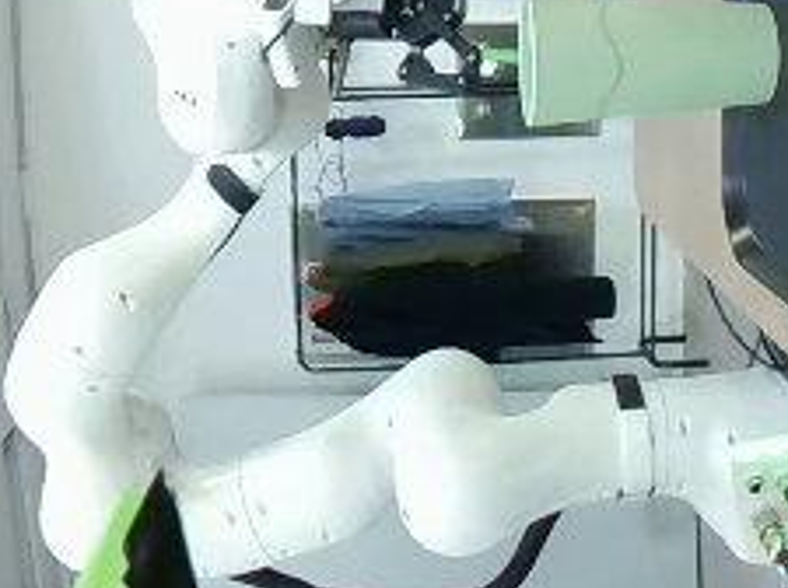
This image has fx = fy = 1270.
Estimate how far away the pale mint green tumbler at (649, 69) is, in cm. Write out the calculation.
Actual size: about 6.9 cm
Endpoints: (649, 1), (649, 113)
Size in the image = 113 - 1 = 112 px
Depth = focal length * actual size / size in the image = 1270 * 6.9 / 112 = 78.2 cm
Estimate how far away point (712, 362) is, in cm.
424.6
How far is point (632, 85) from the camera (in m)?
0.77
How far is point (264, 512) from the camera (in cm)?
111.5
